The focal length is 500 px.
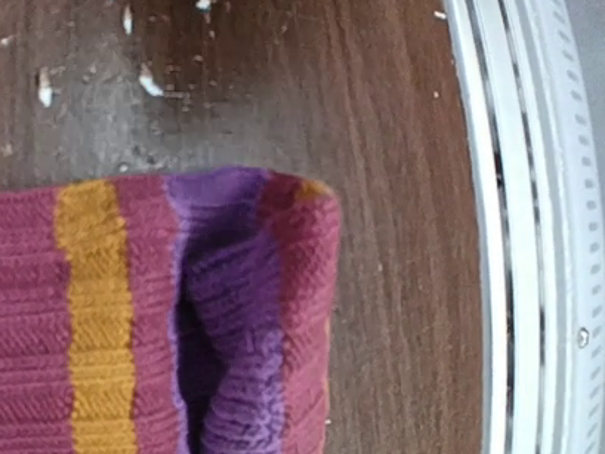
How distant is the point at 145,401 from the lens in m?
0.07

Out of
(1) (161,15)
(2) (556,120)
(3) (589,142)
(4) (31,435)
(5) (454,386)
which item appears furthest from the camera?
(3) (589,142)

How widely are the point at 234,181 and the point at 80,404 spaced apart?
47mm

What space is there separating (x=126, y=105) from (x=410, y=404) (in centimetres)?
11.0

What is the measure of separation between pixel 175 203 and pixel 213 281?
15 mm

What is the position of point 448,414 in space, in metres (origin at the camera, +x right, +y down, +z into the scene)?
(0.048, 0.060, 0.149)

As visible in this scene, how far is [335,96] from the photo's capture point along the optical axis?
4.92 inches

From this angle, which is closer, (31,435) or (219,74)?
(31,435)

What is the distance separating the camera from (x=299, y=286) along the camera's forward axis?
0.266 ft

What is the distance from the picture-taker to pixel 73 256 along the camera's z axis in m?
0.07

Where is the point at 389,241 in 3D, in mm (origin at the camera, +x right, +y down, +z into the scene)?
(24, 4, 134)

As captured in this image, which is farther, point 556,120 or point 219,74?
point 556,120

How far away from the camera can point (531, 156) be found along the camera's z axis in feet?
0.63

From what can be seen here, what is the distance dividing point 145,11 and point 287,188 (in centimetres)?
4.9

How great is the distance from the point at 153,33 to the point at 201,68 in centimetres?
1.3

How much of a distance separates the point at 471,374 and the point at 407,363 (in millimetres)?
36

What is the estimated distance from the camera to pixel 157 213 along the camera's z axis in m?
0.08

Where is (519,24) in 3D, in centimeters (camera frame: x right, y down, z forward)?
(10.1, -9.2, 20.2)

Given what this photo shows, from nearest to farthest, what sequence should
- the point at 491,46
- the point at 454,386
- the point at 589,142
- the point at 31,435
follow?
the point at 31,435, the point at 454,386, the point at 491,46, the point at 589,142

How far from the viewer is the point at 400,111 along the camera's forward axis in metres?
0.14

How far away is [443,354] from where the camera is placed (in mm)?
147

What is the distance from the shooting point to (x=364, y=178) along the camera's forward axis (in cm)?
12.9

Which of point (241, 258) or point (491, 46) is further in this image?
point (491, 46)
